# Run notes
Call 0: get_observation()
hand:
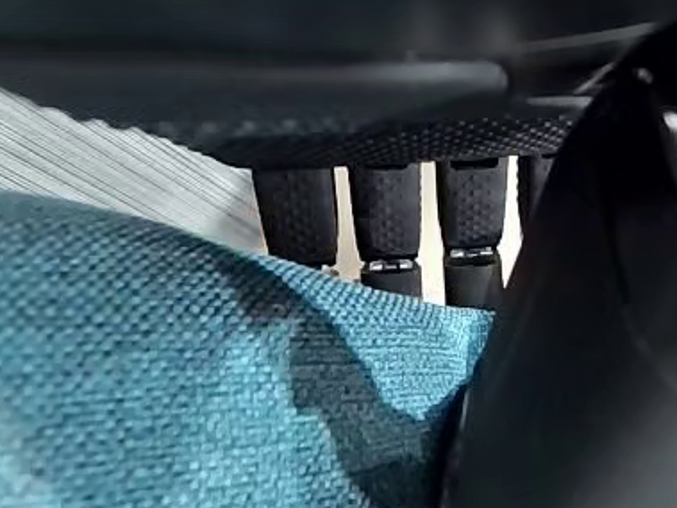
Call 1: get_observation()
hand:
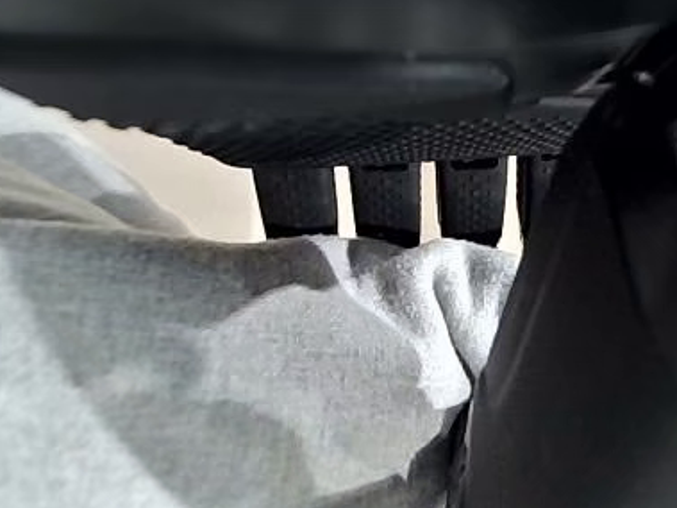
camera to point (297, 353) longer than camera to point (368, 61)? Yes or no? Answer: yes
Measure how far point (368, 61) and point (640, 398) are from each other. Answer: Straight line: 4.6 centimetres.
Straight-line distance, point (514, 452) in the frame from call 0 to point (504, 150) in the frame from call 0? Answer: About 4.5 centimetres apart.
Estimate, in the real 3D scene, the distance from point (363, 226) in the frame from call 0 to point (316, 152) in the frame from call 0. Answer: I get 4.2 centimetres.
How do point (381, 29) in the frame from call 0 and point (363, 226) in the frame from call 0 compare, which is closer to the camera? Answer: I'd say point (381, 29) in the frame from call 0.
